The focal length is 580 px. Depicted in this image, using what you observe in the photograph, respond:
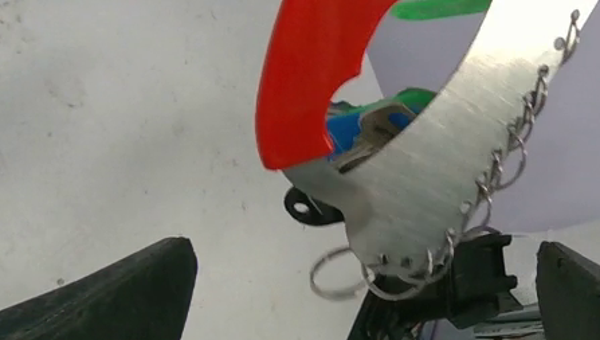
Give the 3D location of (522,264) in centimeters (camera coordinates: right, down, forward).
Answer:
(22.6, 9.5, 56.2)

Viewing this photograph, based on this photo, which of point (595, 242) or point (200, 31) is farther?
point (595, 242)

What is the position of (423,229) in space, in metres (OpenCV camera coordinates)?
(0.038, 0.018, 0.176)

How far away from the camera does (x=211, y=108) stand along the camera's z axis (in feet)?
1.473

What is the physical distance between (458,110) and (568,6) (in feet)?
0.148

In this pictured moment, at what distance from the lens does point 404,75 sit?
0.862 m

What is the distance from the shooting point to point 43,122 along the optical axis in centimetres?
32.0

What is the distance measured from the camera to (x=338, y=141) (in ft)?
0.574

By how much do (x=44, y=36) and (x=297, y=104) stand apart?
0.232m

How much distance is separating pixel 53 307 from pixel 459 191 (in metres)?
0.116

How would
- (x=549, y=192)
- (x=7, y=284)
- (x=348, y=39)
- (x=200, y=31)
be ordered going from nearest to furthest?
1. (x=348, y=39)
2. (x=7, y=284)
3. (x=200, y=31)
4. (x=549, y=192)

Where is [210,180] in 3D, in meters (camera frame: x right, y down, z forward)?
(-0.062, 0.008, 0.428)

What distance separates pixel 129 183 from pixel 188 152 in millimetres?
62

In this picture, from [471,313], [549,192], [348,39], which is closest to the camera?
[348,39]

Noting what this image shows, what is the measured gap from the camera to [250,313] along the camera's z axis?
430mm

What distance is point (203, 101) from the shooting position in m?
0.442

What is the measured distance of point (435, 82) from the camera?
84.9cm

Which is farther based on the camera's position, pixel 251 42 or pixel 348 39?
pixel 251 42

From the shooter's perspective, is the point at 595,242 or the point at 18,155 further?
the point at 595,242

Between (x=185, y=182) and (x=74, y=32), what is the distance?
4.45 inches

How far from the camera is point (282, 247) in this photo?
490mm

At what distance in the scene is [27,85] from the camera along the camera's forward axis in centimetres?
31.8
